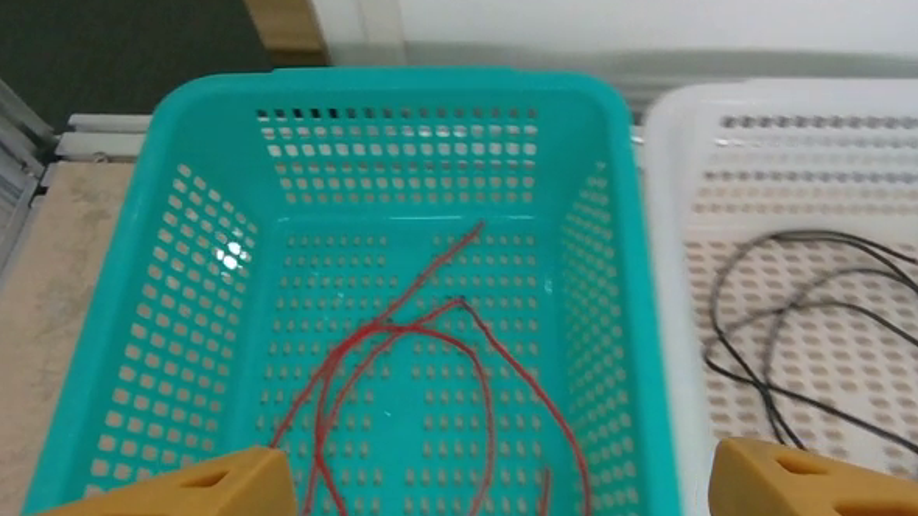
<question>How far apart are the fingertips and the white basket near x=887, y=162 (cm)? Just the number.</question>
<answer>38.0</answer>
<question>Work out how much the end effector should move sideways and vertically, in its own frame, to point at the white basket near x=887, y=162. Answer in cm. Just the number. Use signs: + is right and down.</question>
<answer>(24.2, 4.4)</answer>
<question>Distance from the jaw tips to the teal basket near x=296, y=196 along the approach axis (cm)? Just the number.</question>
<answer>31.0</answer>
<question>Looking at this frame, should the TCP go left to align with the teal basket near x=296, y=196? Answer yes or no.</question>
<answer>Yes</answer>
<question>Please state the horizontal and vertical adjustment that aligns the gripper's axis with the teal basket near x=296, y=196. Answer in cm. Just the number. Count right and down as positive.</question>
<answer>(-13.4, 7.5)</answer>
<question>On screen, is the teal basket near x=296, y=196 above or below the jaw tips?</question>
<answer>Above</answer>
